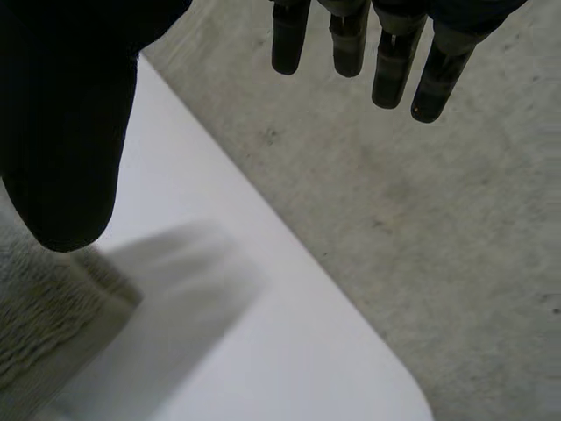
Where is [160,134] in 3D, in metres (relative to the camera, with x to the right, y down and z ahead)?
(-0.140, -0.088, 0.415)

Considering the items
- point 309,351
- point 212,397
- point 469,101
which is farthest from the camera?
point 469,101

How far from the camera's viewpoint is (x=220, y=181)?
458 mm

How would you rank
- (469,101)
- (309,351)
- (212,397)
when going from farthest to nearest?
(469,101), (309,351), (212,397)

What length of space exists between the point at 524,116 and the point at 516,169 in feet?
0.217

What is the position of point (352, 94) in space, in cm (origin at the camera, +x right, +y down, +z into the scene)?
(10.4, -15.7, 47.7)

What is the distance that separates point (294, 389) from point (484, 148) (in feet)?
1.236

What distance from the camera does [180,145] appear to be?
0.438 metres

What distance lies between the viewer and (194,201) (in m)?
0.369

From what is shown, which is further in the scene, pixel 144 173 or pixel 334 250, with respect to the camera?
pixel 334 250

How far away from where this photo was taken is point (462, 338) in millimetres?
482

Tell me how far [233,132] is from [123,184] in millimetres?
266

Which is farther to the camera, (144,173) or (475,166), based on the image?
(475,166)

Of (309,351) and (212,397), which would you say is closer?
(212,397)

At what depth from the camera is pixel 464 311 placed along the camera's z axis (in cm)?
47.6

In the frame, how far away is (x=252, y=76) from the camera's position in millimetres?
514

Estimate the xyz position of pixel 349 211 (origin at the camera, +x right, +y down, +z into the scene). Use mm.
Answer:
(104, 6, 501)

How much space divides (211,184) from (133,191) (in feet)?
0.456

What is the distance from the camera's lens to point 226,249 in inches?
13.88

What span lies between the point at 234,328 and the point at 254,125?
13.15 inches

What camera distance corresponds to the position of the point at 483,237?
456mm

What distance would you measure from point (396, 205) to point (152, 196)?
1.068 ft

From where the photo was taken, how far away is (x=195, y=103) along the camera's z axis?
0.546m
